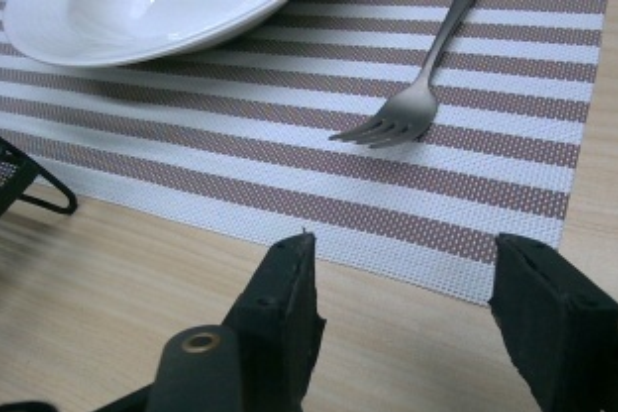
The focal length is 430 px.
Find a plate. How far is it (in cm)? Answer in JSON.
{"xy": [127, 24], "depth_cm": 25.6}
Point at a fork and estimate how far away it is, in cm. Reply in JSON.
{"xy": [409, 105], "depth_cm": 18.3}
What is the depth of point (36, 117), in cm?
23.8
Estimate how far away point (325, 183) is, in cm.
17.3
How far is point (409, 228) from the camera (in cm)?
15.5
